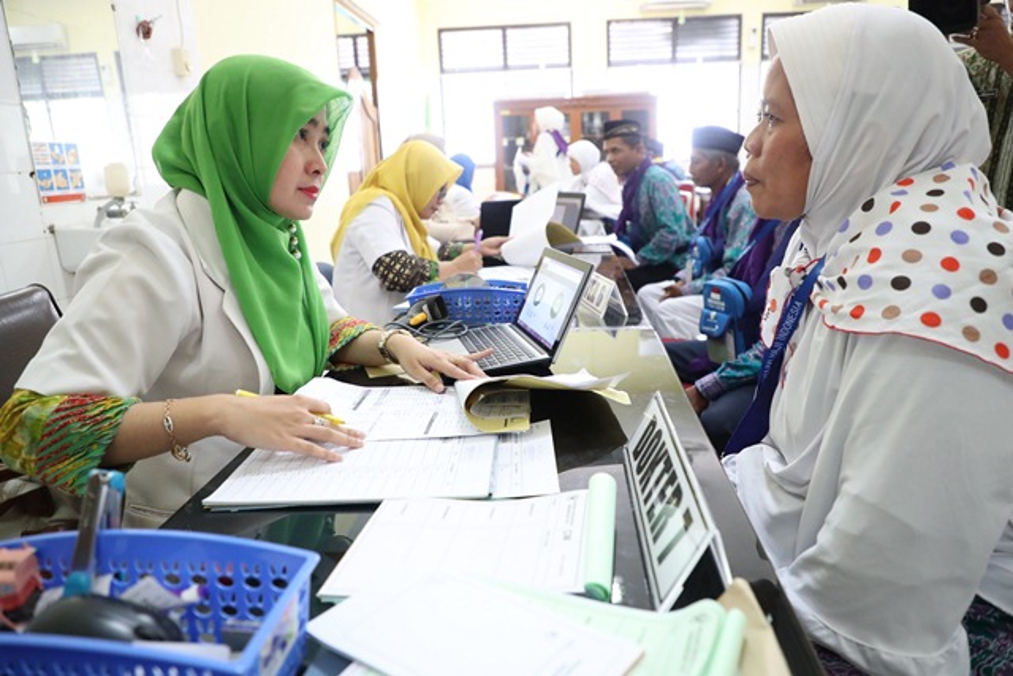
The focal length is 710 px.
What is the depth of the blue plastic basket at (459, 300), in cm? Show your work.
Opposite edges: (408, 308), (524, 300)
Physical size ≈ 28.7 cm
Size in pixels = sqrt((524 - 408)^2 + (308 - 300)^2) = 116 px
Depth = focal length * physical size / size in pixels = 710 * 28.7 / 116 = 175.7 cm
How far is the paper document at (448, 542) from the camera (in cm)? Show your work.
Opposite edges: (323, 583), (613, 583)
Physical size ≈ 27.4 cm
Size in pixels = 613 - 323 = 290 px
Depth = focal length * physical size / size in pixels = 710 * 27.4 / 290 = 67.1 cm
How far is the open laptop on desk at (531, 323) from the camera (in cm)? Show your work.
Opposite edges: (476, 363), (593, 267)
Physical size ≈ 30.8 cm
Size in pixels = sqrt((593 - 476)^2 + (363 - 267)^2) = 151 px
Depth = focal length * physical size / size in pixels = 710 * 30.8 / 151 = 144.8 cm
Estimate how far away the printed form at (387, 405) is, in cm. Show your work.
Opposite edges: (298, 393), (461, 406)
Physical size ≈ 25.0 cm
Size in pixels = sqrt((461 - 298)^2 + (406 - 393)^2) = 164 px
Depth = focal length * physical size / size in pixels = 710 * 25.0 / 164 = 108.2 cm
